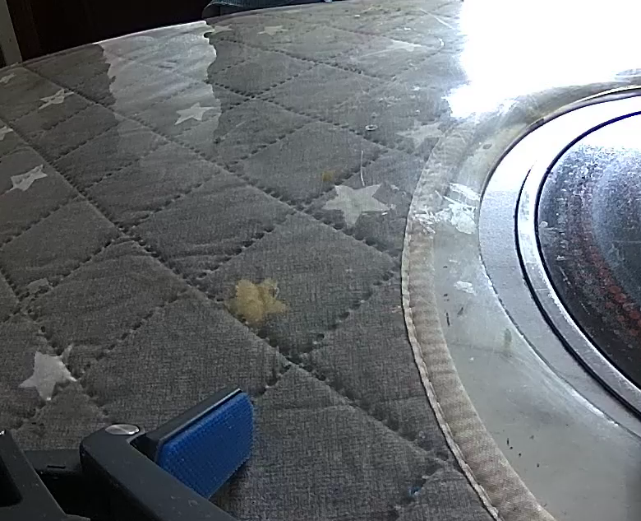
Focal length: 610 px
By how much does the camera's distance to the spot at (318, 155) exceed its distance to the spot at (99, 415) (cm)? Just about 9.8 centimeters.
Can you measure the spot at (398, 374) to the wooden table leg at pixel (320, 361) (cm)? I can't spot any wooden table leg.
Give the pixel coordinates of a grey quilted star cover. (117, 194)
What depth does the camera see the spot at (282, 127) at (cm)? Estimated at 30.0 centimeters.
